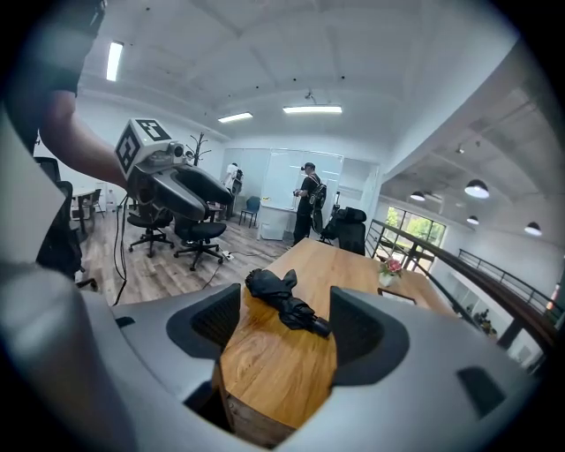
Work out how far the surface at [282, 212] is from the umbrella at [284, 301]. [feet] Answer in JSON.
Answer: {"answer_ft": 8.7}
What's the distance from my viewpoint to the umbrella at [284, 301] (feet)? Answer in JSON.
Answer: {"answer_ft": 1.1}
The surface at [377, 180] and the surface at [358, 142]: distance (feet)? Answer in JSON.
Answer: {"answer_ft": 3.4}
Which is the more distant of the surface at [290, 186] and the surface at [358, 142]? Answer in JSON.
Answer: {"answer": "surface at [290, 186]"}
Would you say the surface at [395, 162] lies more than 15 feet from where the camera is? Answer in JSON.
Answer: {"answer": false}
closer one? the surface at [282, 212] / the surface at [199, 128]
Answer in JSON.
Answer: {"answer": "surface at [282, 212]"}
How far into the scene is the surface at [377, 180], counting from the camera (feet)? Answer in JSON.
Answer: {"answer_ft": 9.1}
